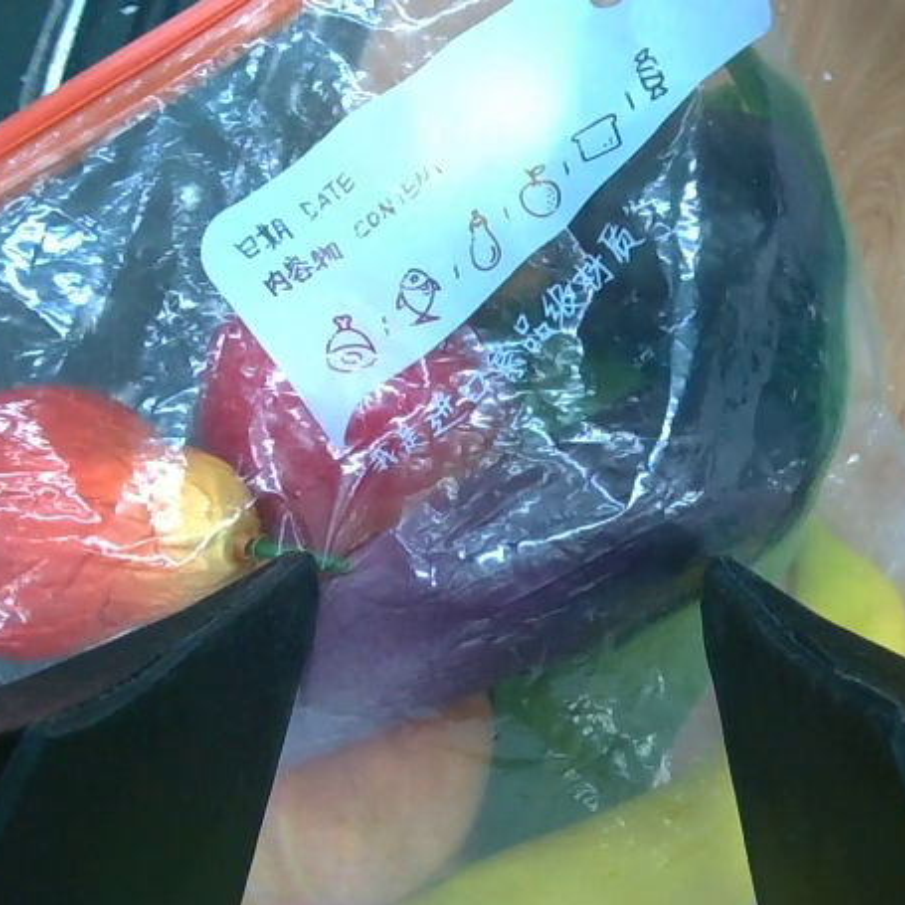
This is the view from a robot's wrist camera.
**Question:** If I crop the image to keep only what lies left of the gripper, will the orange zip strip at (48,134) still be in the crop?
**Answer:** Yes

**Question:** To guard the red fruit at (327,496) against a sideways collision with the orange zip strip at (48,134), on which side of the red fruit at (327,496) should a bumper go, right or left?
**Answer:** Left

**Question:** If a scanner read this picture from top to bottom, which of the orange zip strip at (48,134) or the red fruit at (327,496) would get scanned last?
**Answer:** The red fruit

